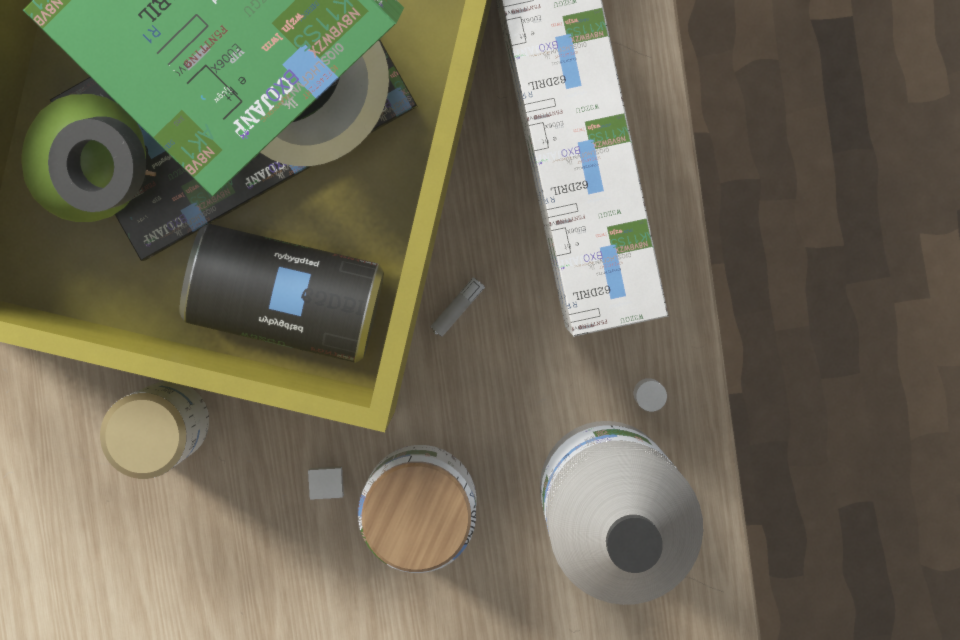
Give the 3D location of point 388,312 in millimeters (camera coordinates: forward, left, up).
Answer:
(1624, 61, 5)

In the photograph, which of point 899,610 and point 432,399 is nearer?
point 432,399

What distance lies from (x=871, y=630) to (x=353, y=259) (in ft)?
3.355

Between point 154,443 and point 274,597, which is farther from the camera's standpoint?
point 274,597

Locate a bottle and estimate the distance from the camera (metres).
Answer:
(619, 514), 1.343 metres

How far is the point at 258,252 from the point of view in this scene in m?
1.566

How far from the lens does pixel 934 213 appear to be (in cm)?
240.8

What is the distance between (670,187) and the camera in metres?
1.624

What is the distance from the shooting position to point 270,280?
155.8 cm

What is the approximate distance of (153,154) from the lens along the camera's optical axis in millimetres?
1599

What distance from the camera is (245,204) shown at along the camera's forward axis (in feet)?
5.321

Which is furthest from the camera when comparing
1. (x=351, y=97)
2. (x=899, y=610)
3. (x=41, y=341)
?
(x=899, y=610)

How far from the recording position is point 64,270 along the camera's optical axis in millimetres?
1623

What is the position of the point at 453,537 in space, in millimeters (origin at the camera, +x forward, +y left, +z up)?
(1526, 17, -136)

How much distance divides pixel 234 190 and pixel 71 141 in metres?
0.141

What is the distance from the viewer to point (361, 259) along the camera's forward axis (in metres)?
1.623

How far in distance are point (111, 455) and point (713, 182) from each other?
3.417ft

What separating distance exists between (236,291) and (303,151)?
3.91 inches
